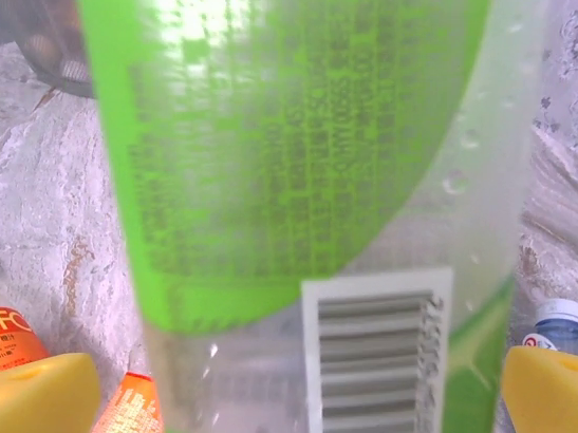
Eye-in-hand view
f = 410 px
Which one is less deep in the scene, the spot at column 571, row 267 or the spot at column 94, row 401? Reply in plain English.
The spot at column 94, row 401, by the look of it.
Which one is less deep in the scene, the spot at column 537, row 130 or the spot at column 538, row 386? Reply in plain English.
The spot at column 538, row 386, by the look of it.
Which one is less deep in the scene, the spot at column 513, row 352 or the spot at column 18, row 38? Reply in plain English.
The spot at column 513, row 352, by the look of it.
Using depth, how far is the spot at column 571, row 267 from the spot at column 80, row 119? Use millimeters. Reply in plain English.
Estimated: 494 millimeters.
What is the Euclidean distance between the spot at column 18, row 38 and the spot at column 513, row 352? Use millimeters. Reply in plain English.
Close to 506 millimeters.
